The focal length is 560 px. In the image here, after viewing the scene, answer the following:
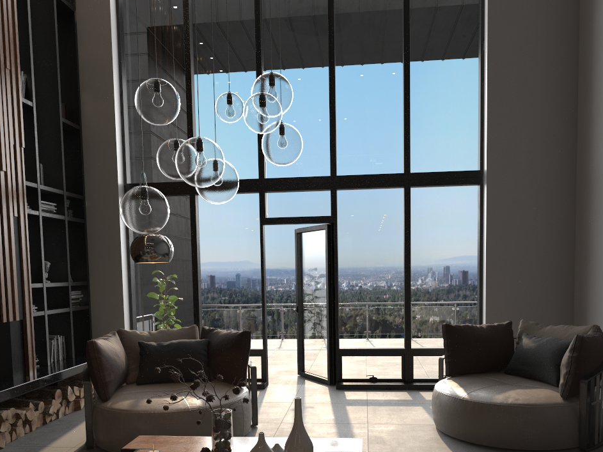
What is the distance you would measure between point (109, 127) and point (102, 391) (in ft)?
11.9

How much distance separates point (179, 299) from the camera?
274 inches

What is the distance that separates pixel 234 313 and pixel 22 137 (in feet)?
9.73

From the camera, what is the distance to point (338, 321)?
6616mm

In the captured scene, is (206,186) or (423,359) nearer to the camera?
(206,186)

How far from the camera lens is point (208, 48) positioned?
7.15m

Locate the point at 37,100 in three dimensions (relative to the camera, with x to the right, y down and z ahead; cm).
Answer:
(-294, -138, 653)

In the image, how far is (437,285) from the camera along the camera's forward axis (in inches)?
261

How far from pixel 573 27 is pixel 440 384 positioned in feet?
13.8

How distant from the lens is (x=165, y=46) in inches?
284

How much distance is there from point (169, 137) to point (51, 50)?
59.9 inches

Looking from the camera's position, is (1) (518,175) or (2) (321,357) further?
(2) (321,357)

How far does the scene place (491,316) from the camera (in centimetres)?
626

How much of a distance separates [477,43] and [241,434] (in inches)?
201

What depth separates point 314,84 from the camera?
6971 mm

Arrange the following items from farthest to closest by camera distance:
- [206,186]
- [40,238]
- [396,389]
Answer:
[396,389]
[40,238]
[206,186]

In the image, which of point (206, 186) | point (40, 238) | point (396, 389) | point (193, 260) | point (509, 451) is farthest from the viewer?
point (193, 260)

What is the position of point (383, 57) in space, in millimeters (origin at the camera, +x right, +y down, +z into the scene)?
(952, -1925, 6904)

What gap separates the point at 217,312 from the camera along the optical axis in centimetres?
689

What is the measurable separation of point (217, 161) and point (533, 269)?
4692 millimetres

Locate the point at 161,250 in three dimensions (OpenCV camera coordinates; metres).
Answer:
(-1.03, 0.18, 4.13)

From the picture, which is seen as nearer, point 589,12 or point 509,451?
point 509,451

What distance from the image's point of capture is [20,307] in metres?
5.18
